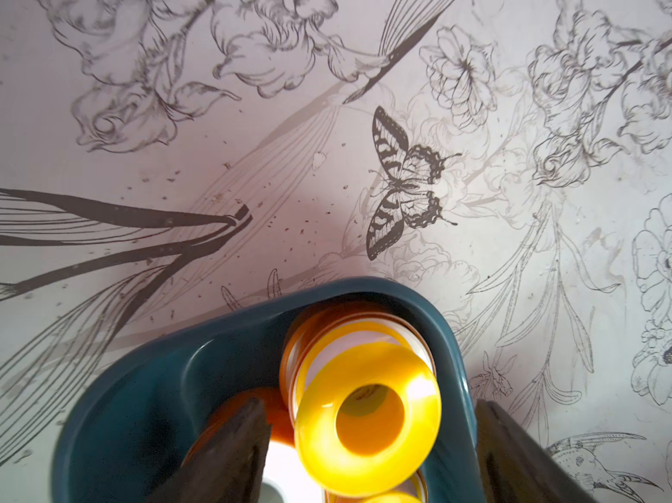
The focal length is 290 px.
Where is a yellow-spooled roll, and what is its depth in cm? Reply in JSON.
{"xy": [385, 389], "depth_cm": 11.7}
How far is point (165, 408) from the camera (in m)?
0.16
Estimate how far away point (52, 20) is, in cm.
14.2
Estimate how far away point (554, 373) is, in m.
0.23
